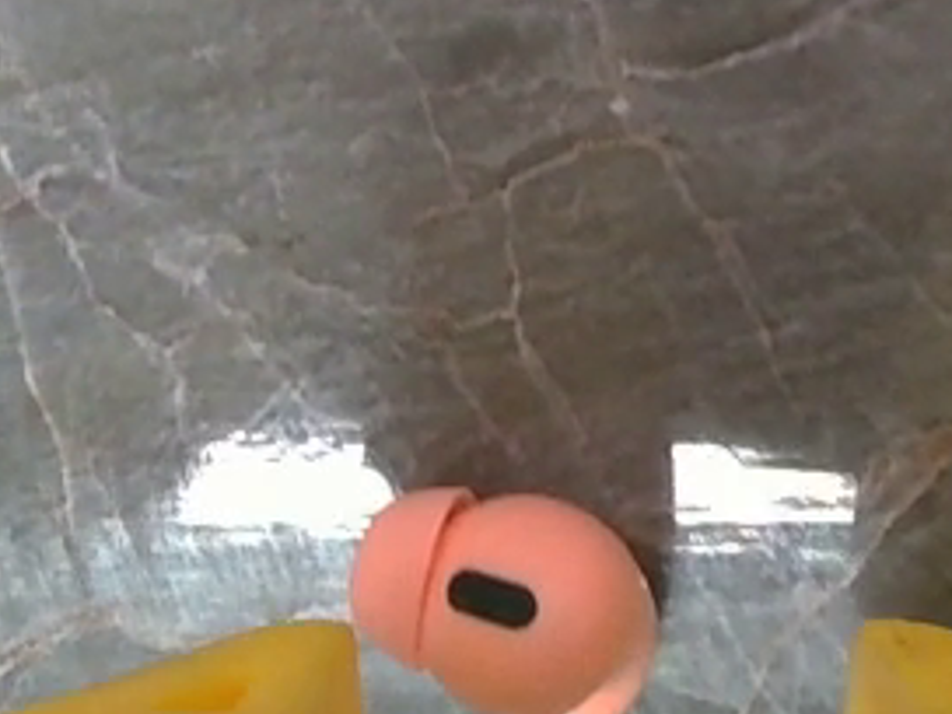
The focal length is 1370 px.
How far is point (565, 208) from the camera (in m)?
0.09
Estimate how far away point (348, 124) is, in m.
0.10
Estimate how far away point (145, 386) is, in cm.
10.5
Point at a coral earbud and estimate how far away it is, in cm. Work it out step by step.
Pixel: (519, 600)
Edges: (442, 683), (638, 568)
Apparent size = √((638 - 442)² + (683 - 568)²) = 227 px
Actual size ≈ 1.6 cm
Depth = focal length × actual size / apparent size = 1370 × 1.6 / 227 = 9.7 cm
